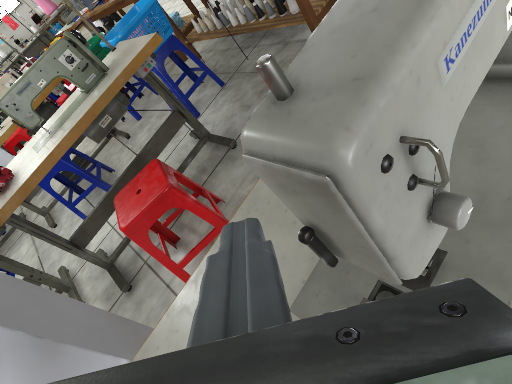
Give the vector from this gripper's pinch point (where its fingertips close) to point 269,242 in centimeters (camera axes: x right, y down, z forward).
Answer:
(1.2, -0.5, -4.2)

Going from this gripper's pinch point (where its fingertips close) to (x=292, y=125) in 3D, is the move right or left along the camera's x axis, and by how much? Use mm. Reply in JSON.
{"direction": "right", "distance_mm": 26}

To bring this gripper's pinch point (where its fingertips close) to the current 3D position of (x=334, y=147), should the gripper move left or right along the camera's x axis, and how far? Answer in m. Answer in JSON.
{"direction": "right", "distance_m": 0.044}

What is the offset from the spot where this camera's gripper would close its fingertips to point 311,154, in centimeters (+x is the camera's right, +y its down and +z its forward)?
(3.4, -4.6, -1.8)

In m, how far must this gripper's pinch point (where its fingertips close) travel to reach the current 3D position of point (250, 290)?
0.08

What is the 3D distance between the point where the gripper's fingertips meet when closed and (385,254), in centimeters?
10.0

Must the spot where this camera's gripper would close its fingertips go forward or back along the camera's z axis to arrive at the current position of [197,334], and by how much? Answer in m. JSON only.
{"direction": "back", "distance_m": 0.091}

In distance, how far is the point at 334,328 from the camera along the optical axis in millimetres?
66

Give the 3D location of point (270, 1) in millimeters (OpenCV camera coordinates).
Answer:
(103, -1351, 2329)

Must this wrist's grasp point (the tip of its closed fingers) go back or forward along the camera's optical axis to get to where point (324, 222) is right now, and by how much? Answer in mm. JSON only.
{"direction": "forward", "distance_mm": 40}

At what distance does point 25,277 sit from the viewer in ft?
6.20

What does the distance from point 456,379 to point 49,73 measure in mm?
1844

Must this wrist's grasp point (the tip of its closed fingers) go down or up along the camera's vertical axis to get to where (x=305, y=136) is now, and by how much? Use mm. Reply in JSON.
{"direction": "up", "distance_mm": 56}

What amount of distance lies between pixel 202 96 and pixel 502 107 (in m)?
2.55

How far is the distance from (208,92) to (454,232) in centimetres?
259.1

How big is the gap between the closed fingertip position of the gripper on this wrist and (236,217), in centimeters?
33.9

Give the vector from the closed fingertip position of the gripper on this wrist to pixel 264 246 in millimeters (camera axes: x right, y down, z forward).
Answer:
(10, -4, -45)

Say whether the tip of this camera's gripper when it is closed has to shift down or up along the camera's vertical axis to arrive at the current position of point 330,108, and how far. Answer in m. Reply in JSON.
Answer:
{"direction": "up", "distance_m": 0.070}

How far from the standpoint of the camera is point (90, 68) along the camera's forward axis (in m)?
1.60

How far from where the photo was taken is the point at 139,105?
137.26 inches
